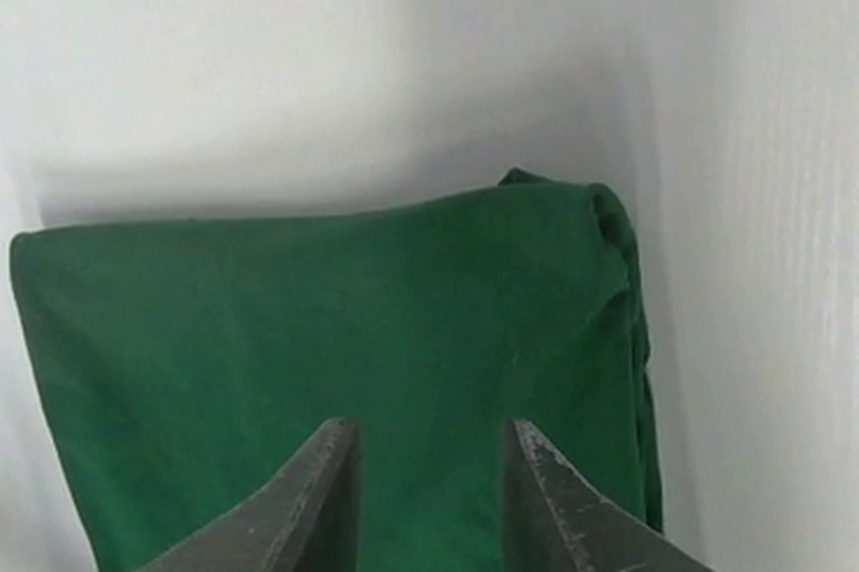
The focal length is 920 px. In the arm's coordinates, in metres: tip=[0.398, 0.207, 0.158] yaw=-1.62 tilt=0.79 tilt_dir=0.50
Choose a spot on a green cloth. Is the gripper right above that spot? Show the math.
Green cloth: at (195, 346)
Spot straight below the gripper: (658, 286)
Gap right in the picture ≈ -0.166 m
Gap up in the picture ≈ -0.032 m
Picture right, in the arm's axes = (cos(yaw), sin(yaw)) = (cos(-1.62), sin(-1.62)) = (-0.049, -0.999)
Picture up, in the arm's axes = (-sin(yaw), cos(yaw)) = (0.999, -0.049)
Move = gap right × picture right + gap up × picture up = -0.166 × (-0.049, -0.999) + (-0.032) × (0.999, -0.049) = (-0.024, 0.167) m
Goal = tip + move = (0.398, 0.207) + (-0.024, 0.167) = (0.374, 0.374) m
Distance to move = √((-0.024)² + 0.167²) = 0.169 m
Lined up (within 0.02 m)? 0.169 ≥ 0.02, so no
